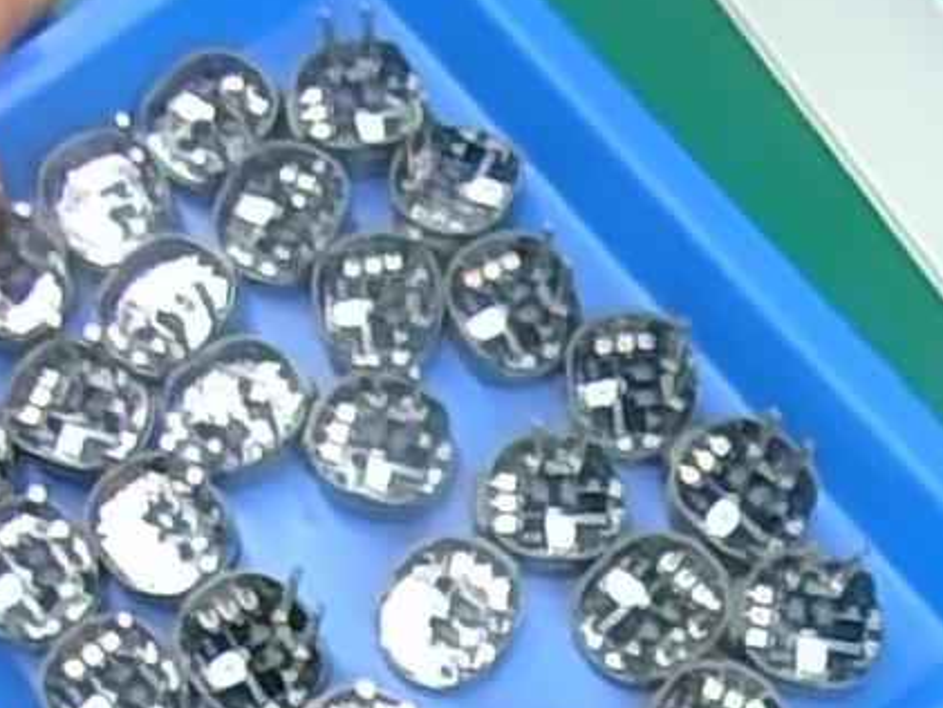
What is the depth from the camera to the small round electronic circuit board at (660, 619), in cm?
30.0
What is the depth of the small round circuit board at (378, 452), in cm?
31.2
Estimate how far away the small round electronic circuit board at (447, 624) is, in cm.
30.1
